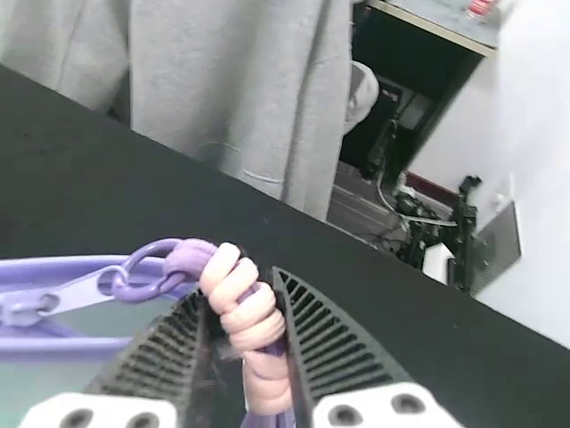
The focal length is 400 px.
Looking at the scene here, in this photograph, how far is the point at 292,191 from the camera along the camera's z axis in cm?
69.4

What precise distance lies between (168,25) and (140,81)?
0.318 ft

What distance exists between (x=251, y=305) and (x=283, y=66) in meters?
0.528

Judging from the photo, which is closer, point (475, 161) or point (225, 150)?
point (225, 150)

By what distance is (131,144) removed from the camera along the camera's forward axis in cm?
49.7

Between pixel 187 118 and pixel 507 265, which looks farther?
pixel 507 265

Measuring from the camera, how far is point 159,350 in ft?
0.299

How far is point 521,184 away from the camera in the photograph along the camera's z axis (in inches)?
48.70

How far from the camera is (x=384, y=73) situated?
58.21 inches

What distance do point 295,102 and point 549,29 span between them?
1.121 meters

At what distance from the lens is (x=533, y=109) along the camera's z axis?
128.7cm

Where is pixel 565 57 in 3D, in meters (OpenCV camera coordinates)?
(0.828, -0.443, 1.167)

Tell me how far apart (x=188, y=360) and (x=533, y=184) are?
1.310 meters

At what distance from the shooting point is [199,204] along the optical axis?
0.453 meters

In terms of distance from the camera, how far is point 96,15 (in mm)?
614

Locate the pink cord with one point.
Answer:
[233,308]

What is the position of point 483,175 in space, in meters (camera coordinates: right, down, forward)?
(0.776, -0.134, 1.553)

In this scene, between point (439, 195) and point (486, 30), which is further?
point (439, 195)
